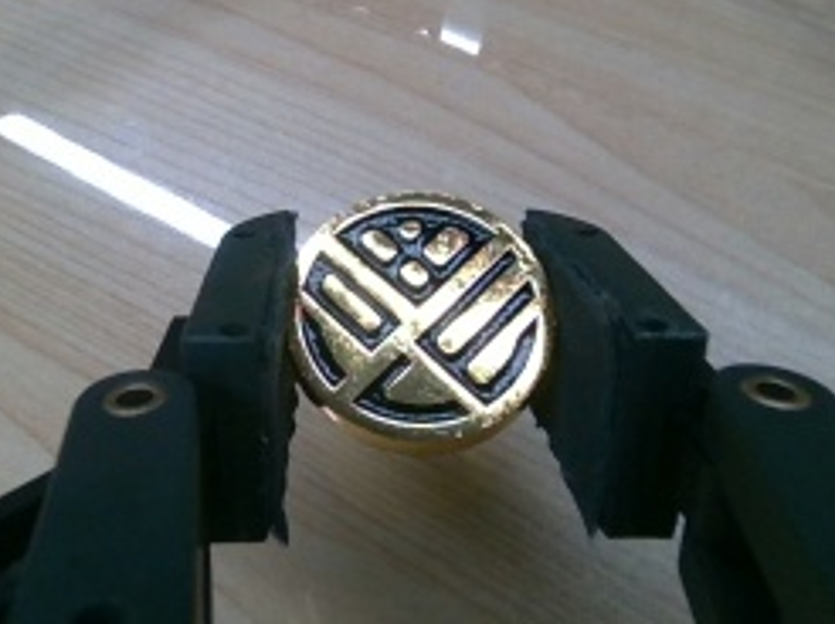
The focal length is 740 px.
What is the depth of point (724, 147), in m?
0.15
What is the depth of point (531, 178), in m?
0.15
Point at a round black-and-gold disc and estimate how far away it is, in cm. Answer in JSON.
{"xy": [422, 310], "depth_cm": 8.5}
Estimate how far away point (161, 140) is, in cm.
15.9
